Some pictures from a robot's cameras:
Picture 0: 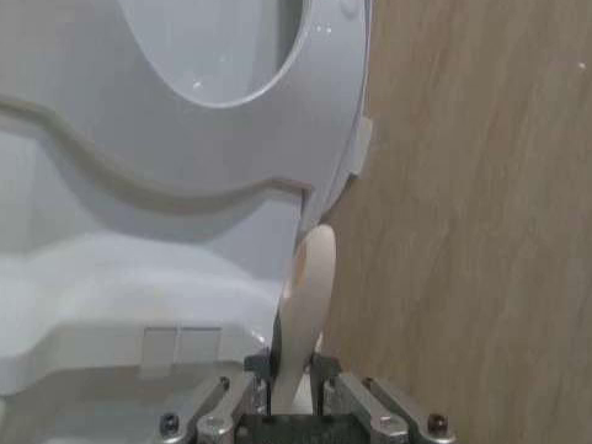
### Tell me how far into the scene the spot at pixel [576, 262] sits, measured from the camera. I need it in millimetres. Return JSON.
{"estimate_mm": 537}

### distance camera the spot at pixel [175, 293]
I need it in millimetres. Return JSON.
{"estimate_mm": 358}

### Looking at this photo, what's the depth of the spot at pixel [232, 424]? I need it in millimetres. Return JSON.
{"estimate_mm": 122}

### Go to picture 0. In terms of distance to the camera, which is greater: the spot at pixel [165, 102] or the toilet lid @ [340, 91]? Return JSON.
{"estimate": "toilet lid @ [340, 91]"}

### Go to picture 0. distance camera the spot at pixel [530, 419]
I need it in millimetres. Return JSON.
{"estimate_mm": 549}

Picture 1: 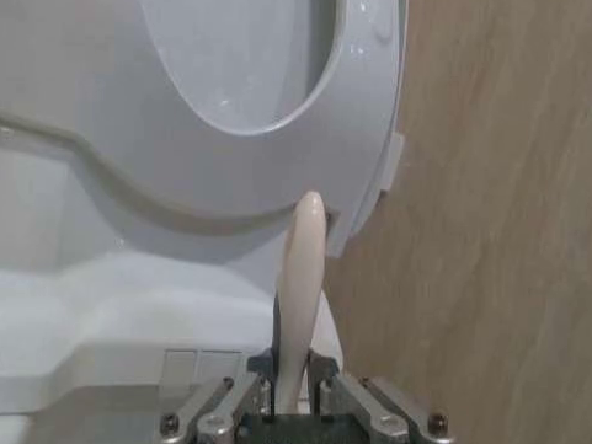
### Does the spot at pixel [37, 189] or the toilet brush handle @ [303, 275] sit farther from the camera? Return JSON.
{"estimate": "spot at pixel [37, 189]"}

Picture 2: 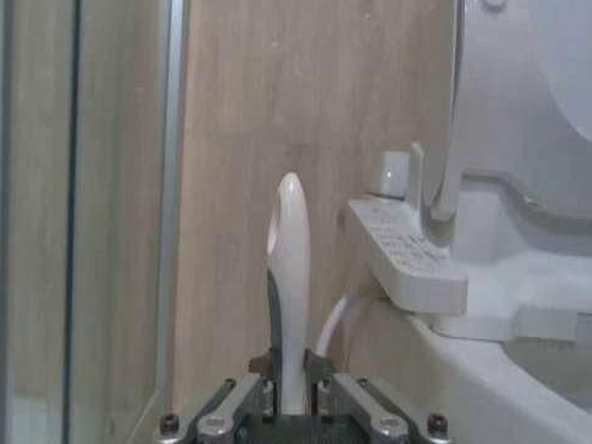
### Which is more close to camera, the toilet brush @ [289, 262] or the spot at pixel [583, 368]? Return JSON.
{"estimate": "toilet brush @ [289, 262]"}

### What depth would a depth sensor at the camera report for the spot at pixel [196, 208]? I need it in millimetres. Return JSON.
{"estimate_mm": 803}

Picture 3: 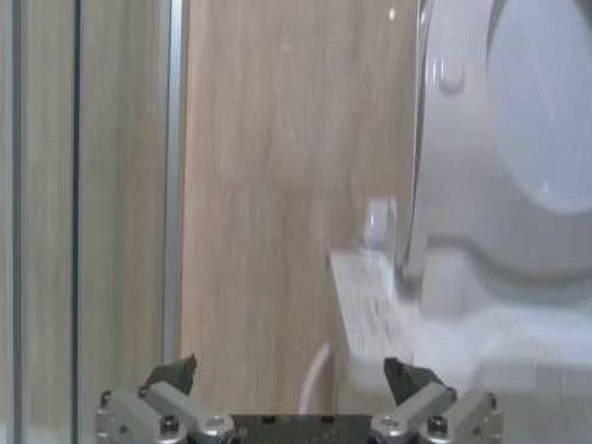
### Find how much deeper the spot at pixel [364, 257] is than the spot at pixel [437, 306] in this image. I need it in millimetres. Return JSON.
{"estimate_mm": 105}

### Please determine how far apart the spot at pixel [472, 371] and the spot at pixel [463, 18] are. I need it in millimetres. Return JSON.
{"estimate_mm": 356}

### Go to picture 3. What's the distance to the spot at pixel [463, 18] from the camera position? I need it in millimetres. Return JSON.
{"estimate_mm": 561}

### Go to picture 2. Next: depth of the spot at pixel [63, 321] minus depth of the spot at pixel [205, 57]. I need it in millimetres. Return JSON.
{"estimate_mm": -348}

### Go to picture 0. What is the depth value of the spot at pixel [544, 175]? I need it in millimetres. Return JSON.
{"estimate_mm": 579}

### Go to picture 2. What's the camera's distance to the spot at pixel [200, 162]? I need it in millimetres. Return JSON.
{"estimate_mm": 794}

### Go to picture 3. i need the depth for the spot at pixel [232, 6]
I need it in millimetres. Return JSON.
{"estimate_mm": 855}

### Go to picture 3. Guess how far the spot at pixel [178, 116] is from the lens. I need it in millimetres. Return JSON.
{"estimate_mm": 838}

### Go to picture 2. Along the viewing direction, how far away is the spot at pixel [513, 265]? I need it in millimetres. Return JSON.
{"estimate_mm": 526}

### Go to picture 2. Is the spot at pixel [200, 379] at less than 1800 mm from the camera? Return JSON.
{"estimate": true}

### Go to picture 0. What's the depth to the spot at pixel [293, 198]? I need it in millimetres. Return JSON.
{"estimate_mm": 421}

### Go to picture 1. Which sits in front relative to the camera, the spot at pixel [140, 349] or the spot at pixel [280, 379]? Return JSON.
{"estimate": "spot at pixel [280, 379]"}

